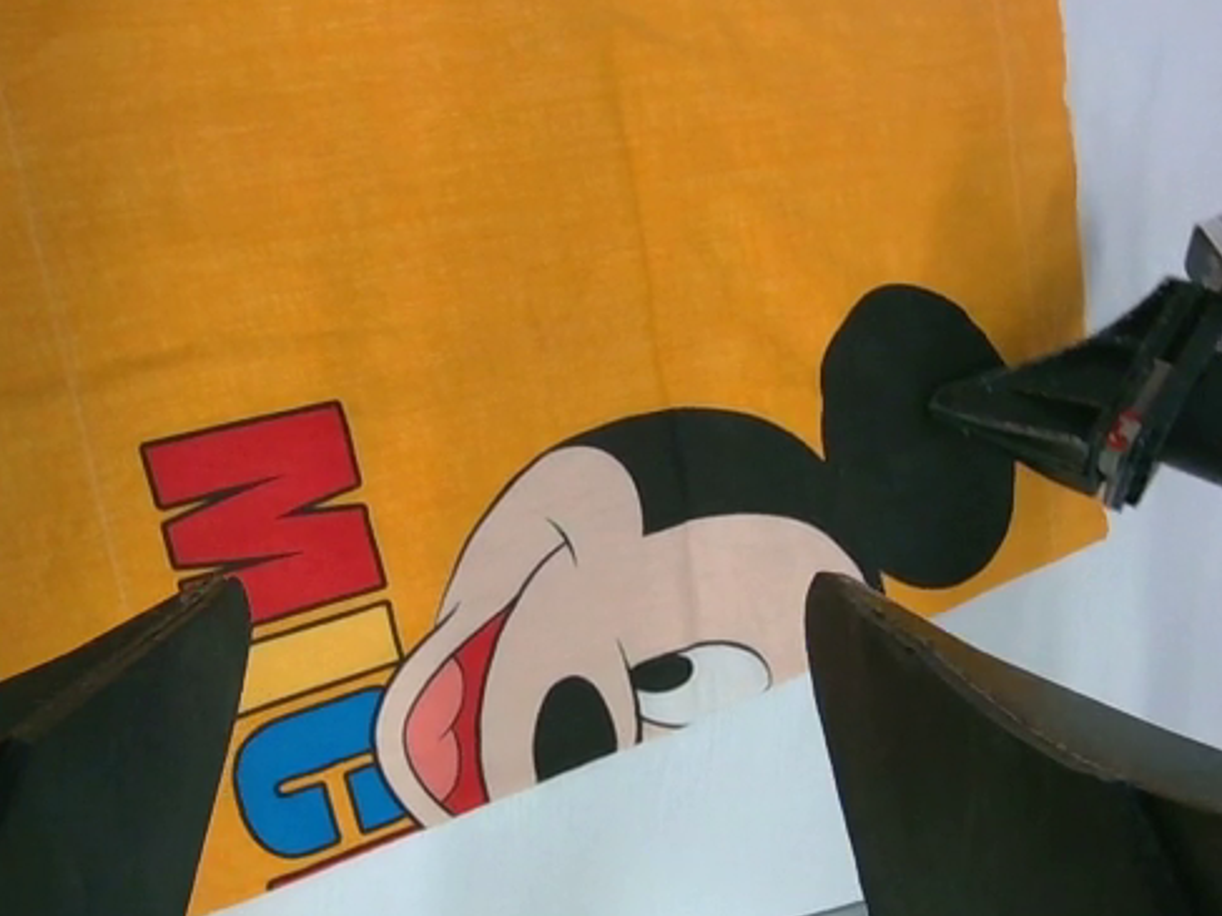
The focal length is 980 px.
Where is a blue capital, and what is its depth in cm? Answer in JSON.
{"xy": [307, 806], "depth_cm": 37.8}
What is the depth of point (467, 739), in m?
0.41
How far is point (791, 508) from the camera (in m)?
0.47
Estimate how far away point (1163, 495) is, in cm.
59.7
